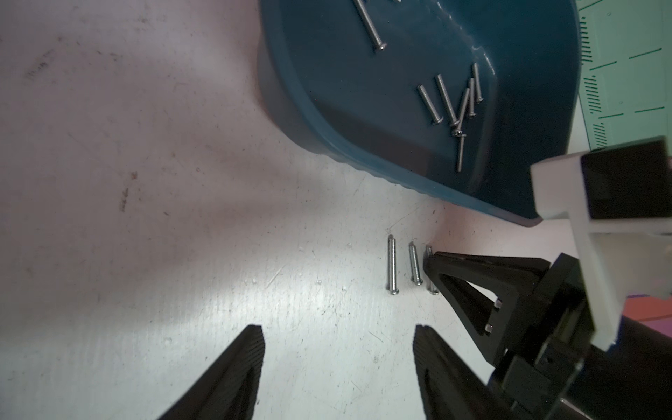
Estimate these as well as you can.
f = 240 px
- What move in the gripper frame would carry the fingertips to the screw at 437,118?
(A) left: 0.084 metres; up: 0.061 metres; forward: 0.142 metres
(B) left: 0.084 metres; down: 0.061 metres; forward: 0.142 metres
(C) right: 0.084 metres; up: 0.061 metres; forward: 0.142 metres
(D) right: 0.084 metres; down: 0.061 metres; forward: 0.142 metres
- C
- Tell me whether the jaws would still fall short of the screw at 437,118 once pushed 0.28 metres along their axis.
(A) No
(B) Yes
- A
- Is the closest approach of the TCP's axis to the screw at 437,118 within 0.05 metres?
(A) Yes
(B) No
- B
